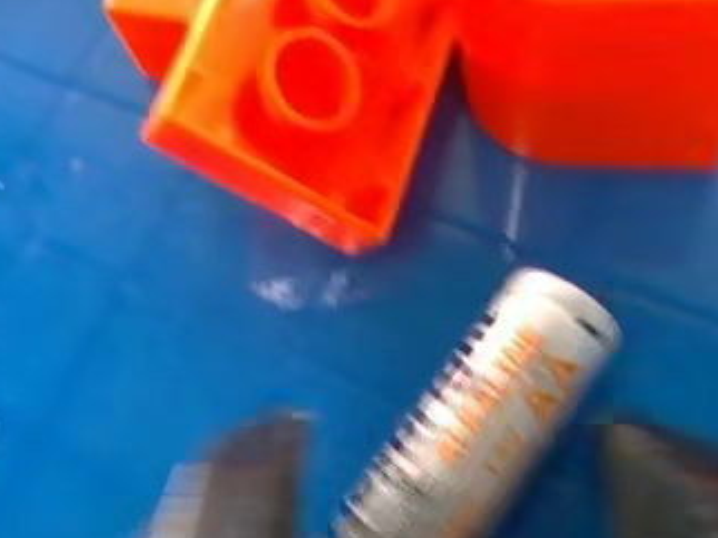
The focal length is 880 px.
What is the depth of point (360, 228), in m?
0.113
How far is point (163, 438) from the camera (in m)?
0.127
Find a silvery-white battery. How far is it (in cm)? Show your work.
Location: (440, 487)
Edge pixels: (397, 432), (505, 506)
Apparent size = sqrt((505 - 397)^2 + (506 - 432)^2) = 131 px
Real size ≈ 1.6 cm
Depth = focal length * real size / apparent size = 880 * 1.6 / 131 = 10.7 cm
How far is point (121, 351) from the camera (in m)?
0.133
